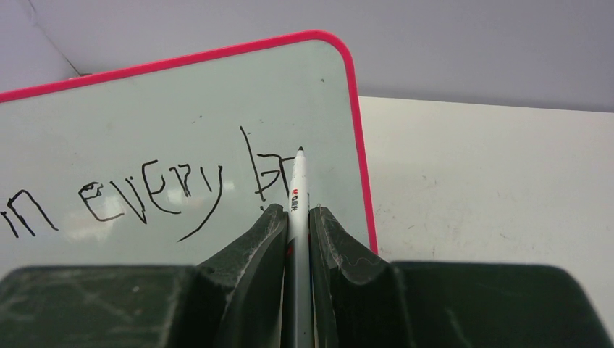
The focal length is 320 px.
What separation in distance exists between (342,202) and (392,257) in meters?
0.16

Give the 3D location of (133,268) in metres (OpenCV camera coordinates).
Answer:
(-0.018, 0.010, 0.032)

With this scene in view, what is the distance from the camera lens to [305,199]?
13.3 cm

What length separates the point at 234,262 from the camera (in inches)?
3.09

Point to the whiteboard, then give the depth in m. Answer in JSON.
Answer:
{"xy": [166, 109], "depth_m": 0.214}

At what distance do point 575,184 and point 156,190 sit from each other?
0.46 m

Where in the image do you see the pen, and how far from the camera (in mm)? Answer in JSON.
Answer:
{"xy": [297, 182], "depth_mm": 141}

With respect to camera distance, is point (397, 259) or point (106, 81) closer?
point (106, 81)

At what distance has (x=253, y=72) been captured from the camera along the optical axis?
0.21 m

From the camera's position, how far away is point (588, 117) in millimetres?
423

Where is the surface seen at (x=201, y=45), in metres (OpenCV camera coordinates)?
(-0.196, -0.245, 0.596)

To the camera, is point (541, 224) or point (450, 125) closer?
point (541, 224)

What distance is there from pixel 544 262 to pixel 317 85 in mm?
311

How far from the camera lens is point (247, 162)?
225 millimetres

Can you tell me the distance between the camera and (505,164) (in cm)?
39.9

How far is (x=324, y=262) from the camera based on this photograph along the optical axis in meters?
0.08

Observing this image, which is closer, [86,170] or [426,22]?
[86,170]

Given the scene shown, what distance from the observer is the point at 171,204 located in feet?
0.77

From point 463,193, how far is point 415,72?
22.1 centimetres
